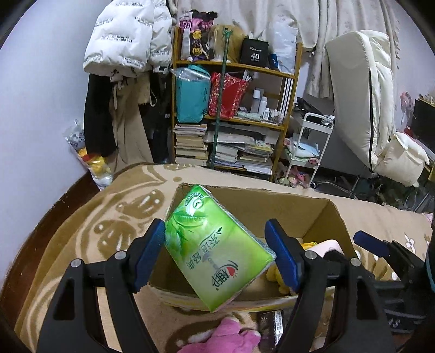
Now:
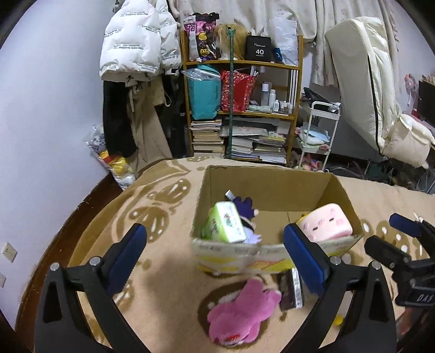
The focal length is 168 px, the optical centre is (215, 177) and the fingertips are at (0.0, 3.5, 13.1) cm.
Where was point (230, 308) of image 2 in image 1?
[201, 350]
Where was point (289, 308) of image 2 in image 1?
[269, 352]
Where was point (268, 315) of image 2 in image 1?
out of view
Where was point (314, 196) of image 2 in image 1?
[304, 223]
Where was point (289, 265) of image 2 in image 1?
[272, 307]
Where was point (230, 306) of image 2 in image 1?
[200, 348]
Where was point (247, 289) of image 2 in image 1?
[221, 331]
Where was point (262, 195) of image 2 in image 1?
[243, 216]
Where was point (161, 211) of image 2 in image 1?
[128, 228]
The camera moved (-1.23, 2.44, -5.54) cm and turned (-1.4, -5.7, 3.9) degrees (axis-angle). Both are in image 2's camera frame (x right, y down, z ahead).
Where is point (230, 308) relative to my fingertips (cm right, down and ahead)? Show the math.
In image 1: (201, 350)
Lens distortion: too large to triangulate
Depth ≈ 17.1 cm
Right of the camera ≈ 2.1 cm
Down from the camera ≈ 17.4 cm
Offset = (right, down, depth) − fingertips = (2.1, 17.4, 17.1) − (0.0, 3.5, 13.1) = (2.1, 13.9, 4.0) cm
Between the fingers? no
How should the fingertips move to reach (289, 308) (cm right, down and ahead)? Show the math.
In image 1: (269, 352)
Lens distortion: too large to triangulate
Depth ≈ 16.1 cm
Right of the camera ≈ 10.4 cm
Down from the camera ≈ 18.3 cm
Offset = (right, down, depth) − fingertips = (10.4, 18.3, 16.1) − (0.0, 3.5, 13.1) = (10.4, 14.8, 3.0) cm
Between the fingers? no
